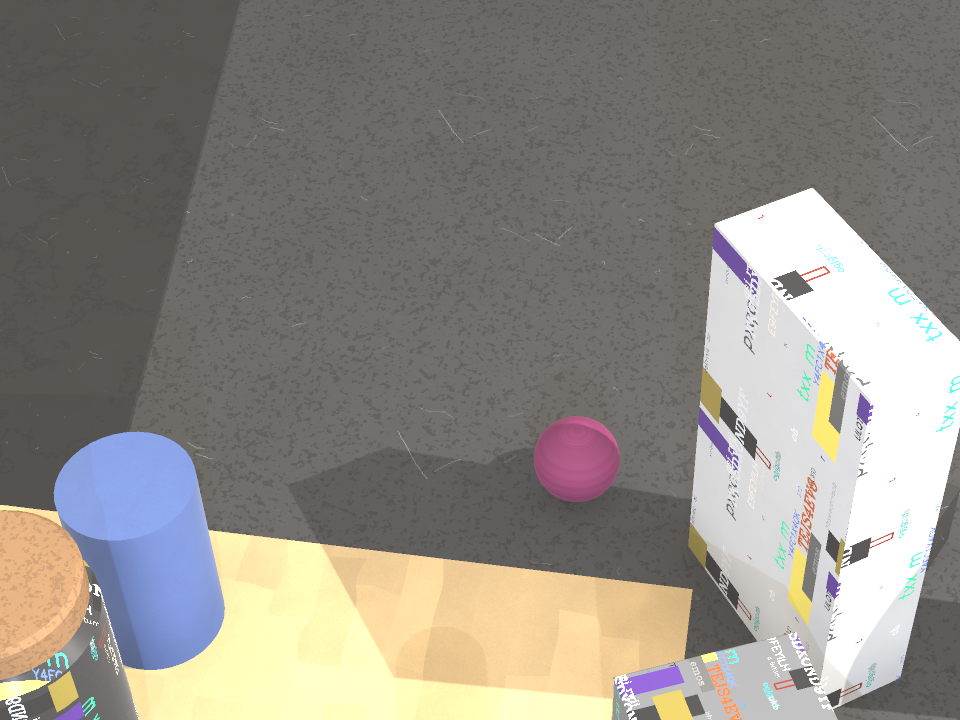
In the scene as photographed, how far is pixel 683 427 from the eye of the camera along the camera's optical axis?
2.679 feet

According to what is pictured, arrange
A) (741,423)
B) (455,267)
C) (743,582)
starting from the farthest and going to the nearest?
(455,267), (743,582), (741,423)

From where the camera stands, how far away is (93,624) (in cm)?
60.5

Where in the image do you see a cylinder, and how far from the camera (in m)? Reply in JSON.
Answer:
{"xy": [144, 545], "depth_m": 0.680}

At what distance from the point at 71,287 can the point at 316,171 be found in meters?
1.18

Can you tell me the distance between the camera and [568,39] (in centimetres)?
101.8

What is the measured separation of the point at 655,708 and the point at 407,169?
397mm

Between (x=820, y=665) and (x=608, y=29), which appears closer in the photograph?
(x=820, y=665)

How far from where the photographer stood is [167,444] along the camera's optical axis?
0.71 m

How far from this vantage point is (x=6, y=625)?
1.911 feet

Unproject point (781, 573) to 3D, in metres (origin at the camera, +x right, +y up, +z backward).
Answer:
(0.114, -0.080, -0.690)

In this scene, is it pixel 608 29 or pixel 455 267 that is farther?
pixel 608 29

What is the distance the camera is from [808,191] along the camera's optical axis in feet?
2.12

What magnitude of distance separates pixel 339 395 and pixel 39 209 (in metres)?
1.41

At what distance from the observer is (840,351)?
1.945 ft

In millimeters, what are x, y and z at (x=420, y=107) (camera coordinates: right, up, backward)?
(-32, 135, -980)

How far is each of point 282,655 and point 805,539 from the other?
219 millimetres

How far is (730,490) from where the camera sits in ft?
2.32
